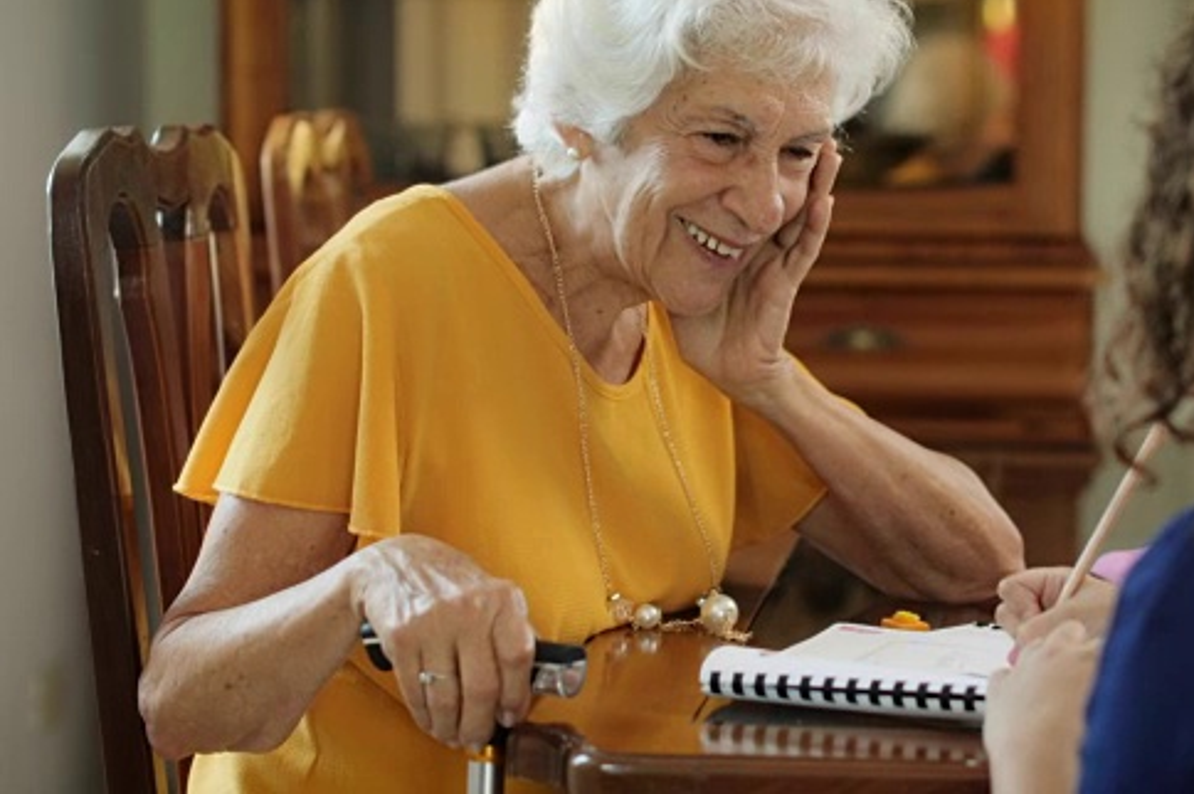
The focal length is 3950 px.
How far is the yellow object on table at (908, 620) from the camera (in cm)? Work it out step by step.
Edges: (879, 622), (930, 625)
Actual span ~ 3.3 cm
Span in the image = sqrt((930 - 879)**2 + (625 - 622)**2) = 51 px
Distance from the camera = focal length * actual span / span in the image = 3950 * 3.3 / 51 = 255.6 cm
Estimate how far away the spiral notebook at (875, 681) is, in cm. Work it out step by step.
Edges: (715, 647), (993, 675)
Actual span ~ 16.3 cm
Span in the image = sqrt((993 - 715)**2 + (675 - 647)**2) = 279 px
Distance from the camera = focal length * actual span / span in the image = 3950 * 16.3 / 279 = 230.8 cm
